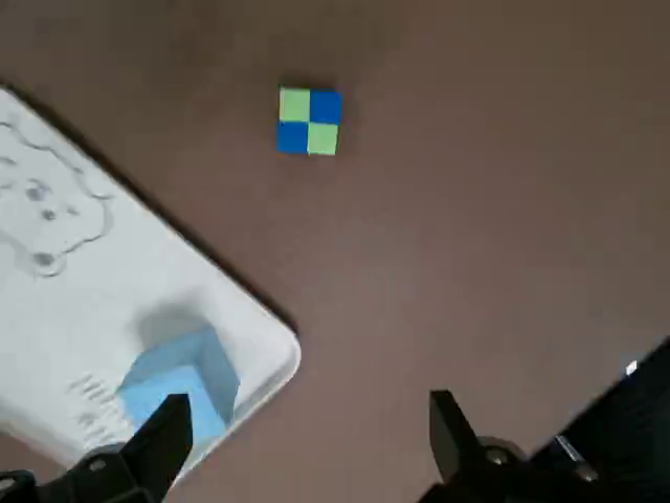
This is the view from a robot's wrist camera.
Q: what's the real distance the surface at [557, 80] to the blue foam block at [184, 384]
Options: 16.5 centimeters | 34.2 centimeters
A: 34.2 centimeters
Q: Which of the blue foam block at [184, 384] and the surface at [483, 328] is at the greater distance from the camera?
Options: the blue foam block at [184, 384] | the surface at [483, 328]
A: the surface at [483, 328]
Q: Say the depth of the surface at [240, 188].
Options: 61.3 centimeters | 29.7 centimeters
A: 29.7 centimeters
